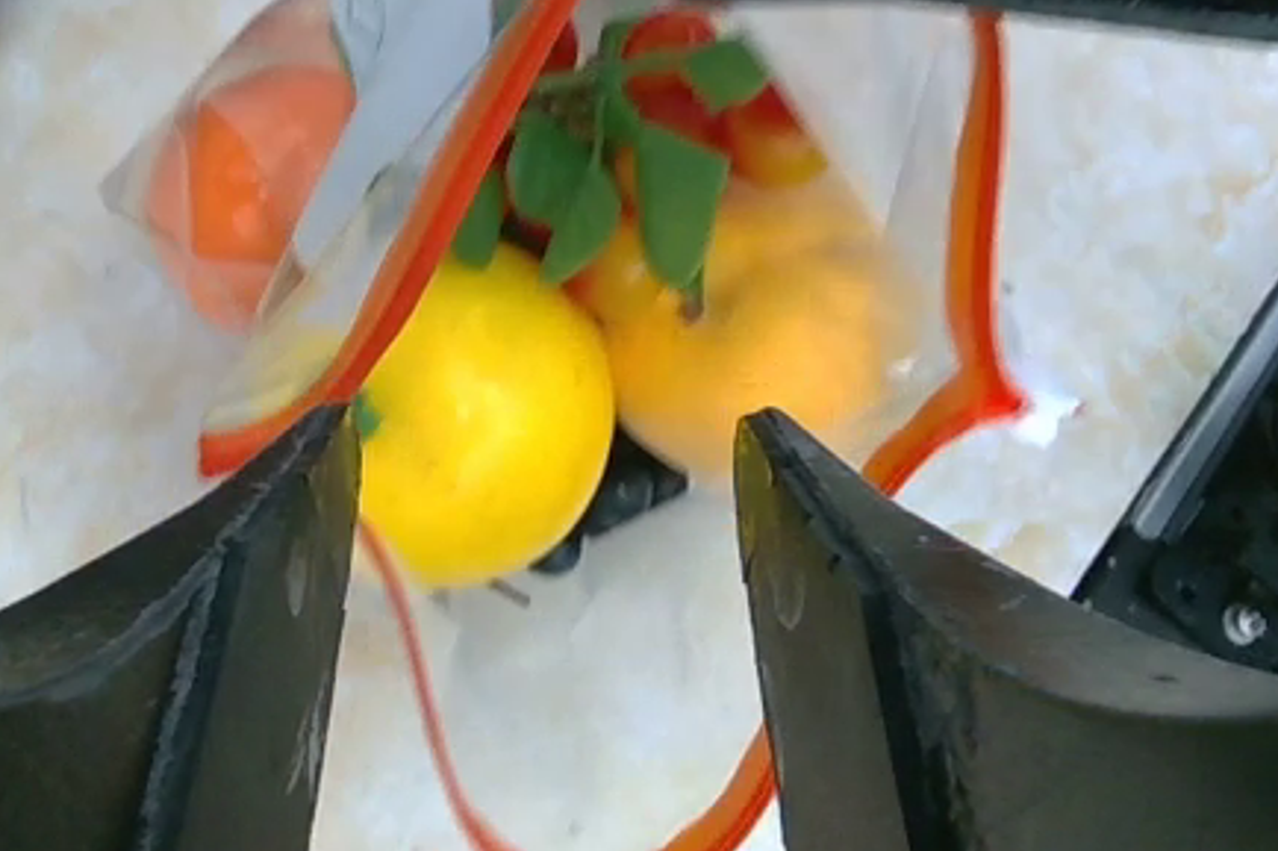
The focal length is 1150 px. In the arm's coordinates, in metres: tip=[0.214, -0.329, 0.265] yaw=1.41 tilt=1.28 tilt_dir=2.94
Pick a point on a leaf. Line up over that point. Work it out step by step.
Leaf: at (734, 60)
Spot straight below the gripper: (480, 579)
Gap right in the picture ≈ 0.036 m
Gap up in the picture ≈ 0.078 m
Picture right, in the arm's axes = (cos(yaw), sin(yaw)) = (cos(1.41), sin(1.41)) = (0.160, 0.987)
Picture up, in the arm's axes = (-sin(yaw), cos(yaw)) = (-0.987, 0.160)
Move = gap right * picture right + gap up * picture up = 0.036 * (0.160, 0.987) + 0.078 * (-0.987, 0.160) = (-0.071, 0.048) m
Target = tip + move = (0.214, -0.329) + (-0.071, 0.048) = (0.143, -0.281) m
Length of the move = sqrt((-0.071)^2 + 0.048^2) = 0.086 m
Already lined up (within 0.02 m)? 0.086 >= 0.02, so no
